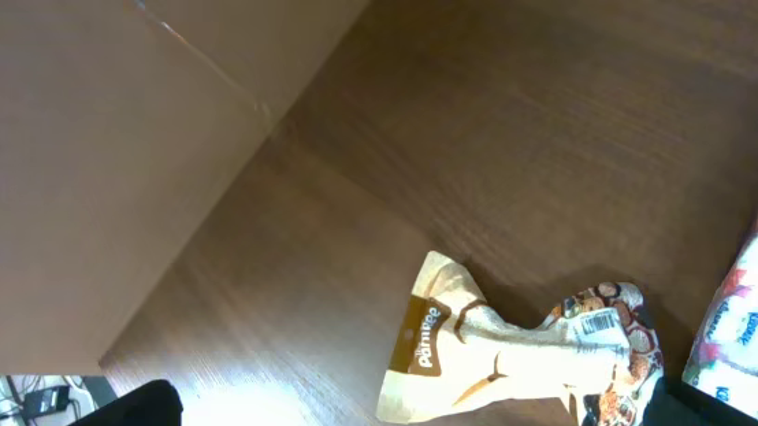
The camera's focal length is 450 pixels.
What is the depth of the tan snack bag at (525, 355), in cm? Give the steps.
Real size ≈ 20.7 cm
Edge pixels: (399, 335), (658, 377)
Size in pixels = sqrt((658 - 399)^2 + (377 - 335)^2) = 262 px
Distance from the camera = focal length * real size / size in pixels = 450 * 20.7 / 262 = 35.6 cm
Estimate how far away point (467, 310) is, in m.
0.378
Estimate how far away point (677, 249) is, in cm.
36.6
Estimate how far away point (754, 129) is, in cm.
37.2
